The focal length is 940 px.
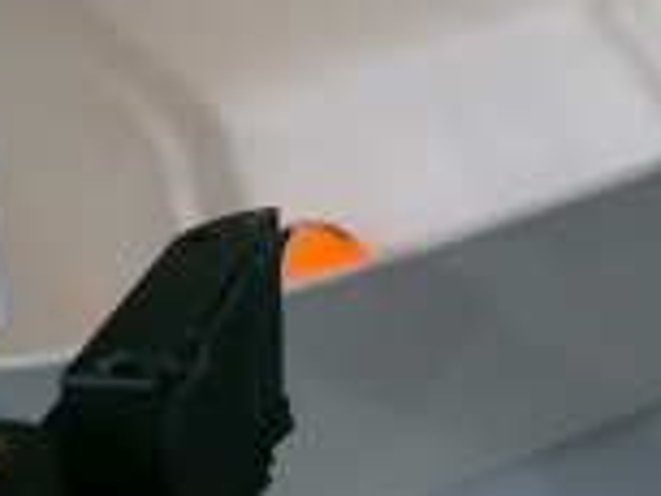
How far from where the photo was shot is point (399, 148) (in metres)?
0.337

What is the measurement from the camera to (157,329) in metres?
0.078

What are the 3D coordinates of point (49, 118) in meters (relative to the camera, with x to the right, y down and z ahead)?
(-0.083, -0.039, 0.294)

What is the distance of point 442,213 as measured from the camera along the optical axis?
0.321 meters

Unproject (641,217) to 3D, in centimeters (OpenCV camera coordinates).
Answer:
(5.4, -0.5, 15.8)

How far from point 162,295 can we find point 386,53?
28.0 cm

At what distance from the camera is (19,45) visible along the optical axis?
284mm

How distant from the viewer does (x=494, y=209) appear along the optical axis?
320mm

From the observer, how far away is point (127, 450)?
7.2 centimetres

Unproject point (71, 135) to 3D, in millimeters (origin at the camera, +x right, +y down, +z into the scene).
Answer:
(-80, -35, 304)

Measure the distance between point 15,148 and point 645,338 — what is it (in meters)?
0.175

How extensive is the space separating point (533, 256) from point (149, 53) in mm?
205

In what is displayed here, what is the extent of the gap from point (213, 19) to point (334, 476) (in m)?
0.172

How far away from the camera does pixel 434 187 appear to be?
32.7 cm

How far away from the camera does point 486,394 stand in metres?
0.206

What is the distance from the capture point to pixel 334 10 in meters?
0.334

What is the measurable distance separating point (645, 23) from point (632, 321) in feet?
0.620

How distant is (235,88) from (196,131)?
0.021 metres
